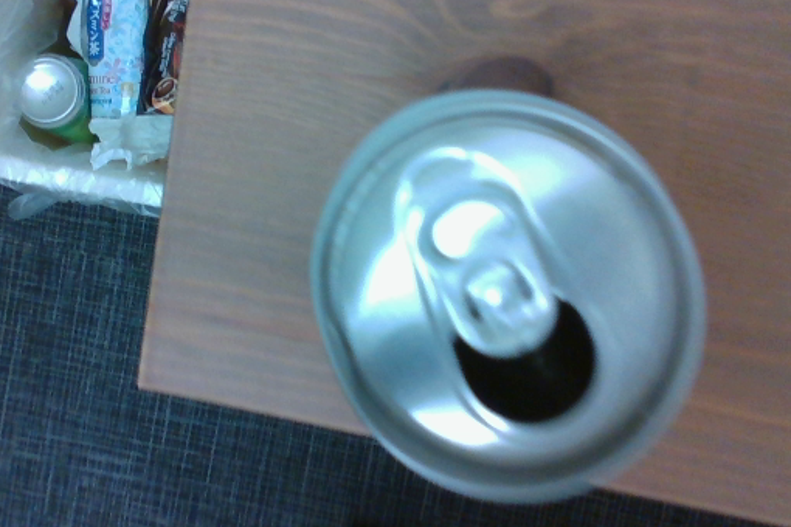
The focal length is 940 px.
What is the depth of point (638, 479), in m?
0.278
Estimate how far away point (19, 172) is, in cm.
68.1
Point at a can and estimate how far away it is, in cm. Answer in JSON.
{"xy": [55, 86], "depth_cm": 71.8}
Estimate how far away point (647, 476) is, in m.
0.277
